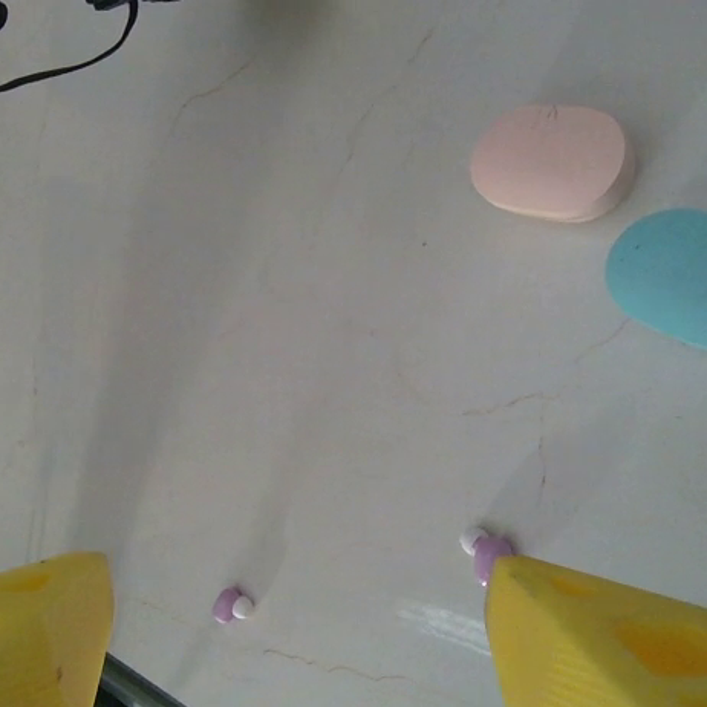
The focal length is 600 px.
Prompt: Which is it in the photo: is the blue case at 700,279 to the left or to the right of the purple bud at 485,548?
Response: Right

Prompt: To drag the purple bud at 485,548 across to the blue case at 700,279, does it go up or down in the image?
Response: Up

